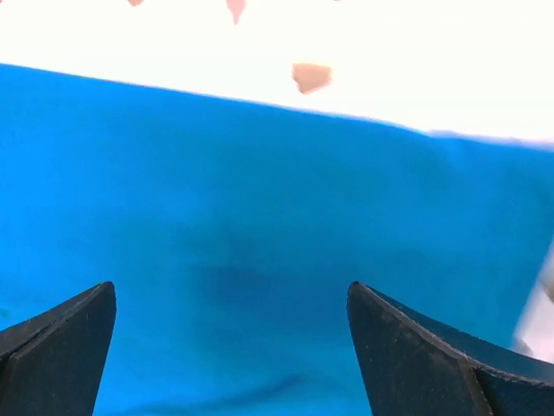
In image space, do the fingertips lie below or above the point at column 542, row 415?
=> above
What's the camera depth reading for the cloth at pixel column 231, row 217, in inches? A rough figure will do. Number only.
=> 7
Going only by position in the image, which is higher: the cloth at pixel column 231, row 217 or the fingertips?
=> the cloth at pixel column 231, row 217
